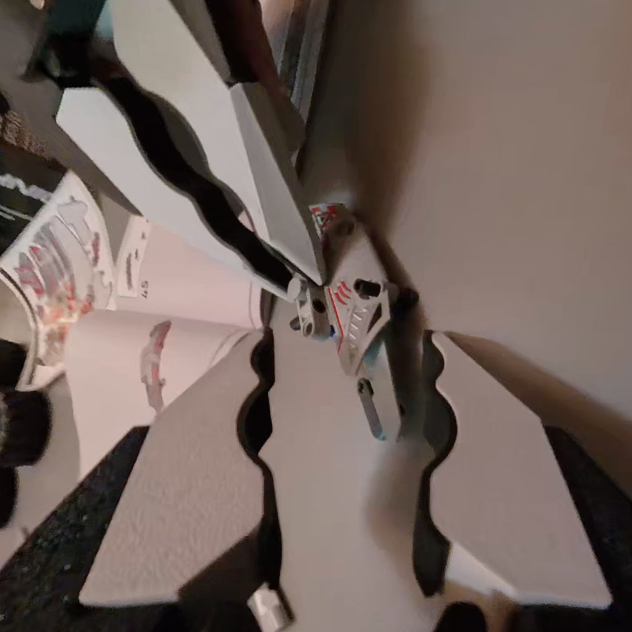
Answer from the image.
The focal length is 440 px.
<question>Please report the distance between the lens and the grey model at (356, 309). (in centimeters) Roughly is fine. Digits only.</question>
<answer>15</answer>
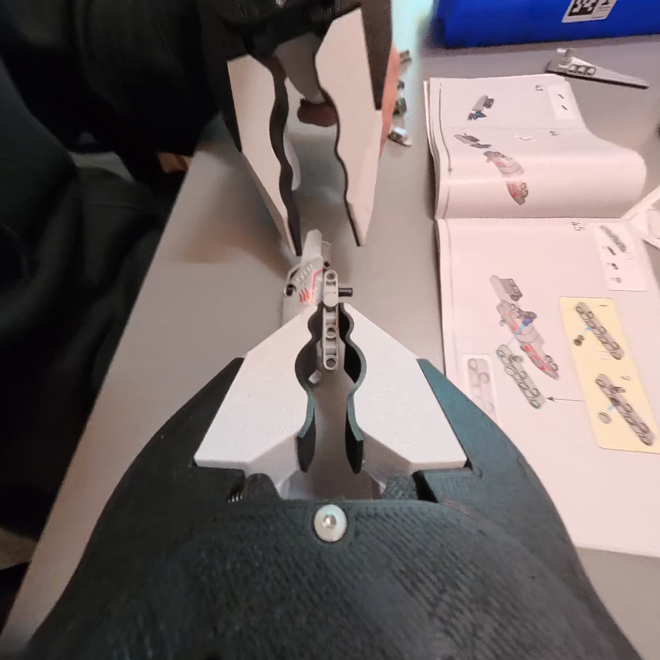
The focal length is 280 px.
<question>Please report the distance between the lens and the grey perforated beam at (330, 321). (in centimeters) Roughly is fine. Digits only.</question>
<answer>14</answer>
